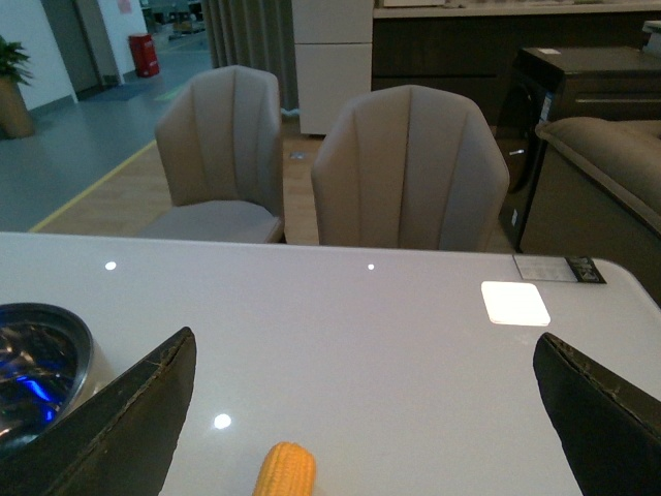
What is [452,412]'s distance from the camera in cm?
49.3

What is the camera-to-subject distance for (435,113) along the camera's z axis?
3.192 ft

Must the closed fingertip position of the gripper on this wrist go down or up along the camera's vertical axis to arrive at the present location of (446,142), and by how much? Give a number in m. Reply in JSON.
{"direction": "up", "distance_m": 0.286}

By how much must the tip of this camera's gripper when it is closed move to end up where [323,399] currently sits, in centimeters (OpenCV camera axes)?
(-1.7, 15.9, 40.8)

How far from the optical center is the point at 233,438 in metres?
0.457

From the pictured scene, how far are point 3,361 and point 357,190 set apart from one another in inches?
30.21

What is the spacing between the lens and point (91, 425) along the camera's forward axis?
67 millimetres

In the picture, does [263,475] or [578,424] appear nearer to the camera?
[578,424]

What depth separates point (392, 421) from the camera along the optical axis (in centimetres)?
48.2

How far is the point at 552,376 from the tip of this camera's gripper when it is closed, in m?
0.044

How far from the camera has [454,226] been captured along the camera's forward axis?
1.012m

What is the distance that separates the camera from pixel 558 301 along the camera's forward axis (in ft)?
2.170

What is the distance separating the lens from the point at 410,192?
1029 millimetres

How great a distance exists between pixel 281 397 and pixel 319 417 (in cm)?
5.7

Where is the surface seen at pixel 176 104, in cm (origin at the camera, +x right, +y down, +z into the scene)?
(-50.1, -48.0, 132.5)

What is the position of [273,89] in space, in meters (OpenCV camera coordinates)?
(-0.174, -0.493, 1.237)

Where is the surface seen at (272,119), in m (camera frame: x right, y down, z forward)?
(-0.178, -0.406, 1.247)

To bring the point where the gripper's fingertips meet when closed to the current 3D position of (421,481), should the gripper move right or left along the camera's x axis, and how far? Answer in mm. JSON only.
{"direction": "right", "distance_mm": 86}

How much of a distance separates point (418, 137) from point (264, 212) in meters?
0.768

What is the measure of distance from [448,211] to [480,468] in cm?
68.2

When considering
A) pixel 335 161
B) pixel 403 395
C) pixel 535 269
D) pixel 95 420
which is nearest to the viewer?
pixel 95 420

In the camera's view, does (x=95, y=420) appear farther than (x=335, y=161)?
No

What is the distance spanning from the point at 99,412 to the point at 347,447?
0.425 m

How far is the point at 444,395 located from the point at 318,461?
0.594ft

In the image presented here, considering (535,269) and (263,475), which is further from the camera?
(535,269)

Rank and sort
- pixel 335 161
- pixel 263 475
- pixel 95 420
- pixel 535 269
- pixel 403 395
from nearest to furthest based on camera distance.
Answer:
pixel 95 420, pixel 263 475, pixel 403 395, pixel 535 269, pixel 335 161

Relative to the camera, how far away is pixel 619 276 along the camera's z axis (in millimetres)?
714
